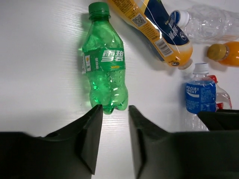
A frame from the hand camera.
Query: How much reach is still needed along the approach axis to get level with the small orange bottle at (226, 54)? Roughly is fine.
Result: Roughly 8 in.
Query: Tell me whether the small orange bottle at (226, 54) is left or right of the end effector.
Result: Right.
